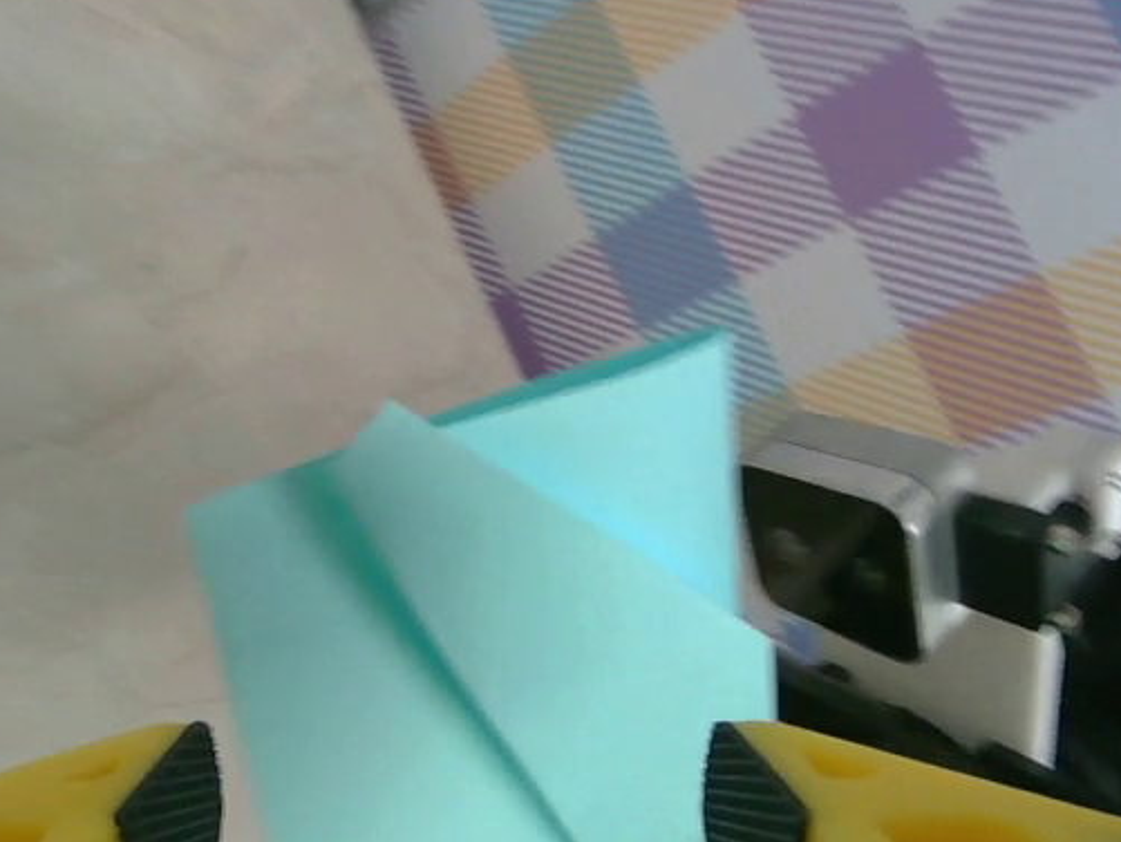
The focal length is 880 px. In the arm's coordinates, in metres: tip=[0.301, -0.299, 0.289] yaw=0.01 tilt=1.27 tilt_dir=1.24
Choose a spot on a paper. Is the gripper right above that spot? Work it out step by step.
Paper: at (488, 679)
Going straight down, the gripper lands: left of the image
Error right in the image: about 0.027 m
Error up in the image: about 0.023 m
Image right, in the arm's axes = (cos(yaw), sin(yaw)) = (cos(0.01), sin(0.01)) = (1.000, 0.010)
Image up, in the arm's axes = (-sin(yaw), cos(yaw)) = (-0.010, 1.000)
Move = error right * image right + error up * image up = 0.027 * (1.000, 0.010) + 0.023 * (-0.010, 1.000) = (0.027, 0.023) m
New position = tip + move = (0.301, -0.299) + (0.027, 0.023) = (0.328, -0.276) m
Distance to move = sqrt(0.027^2 + 0.023^2) = 0.035 m
Lined up (within 0.02 m)? 0.035 >= 0.02, so no
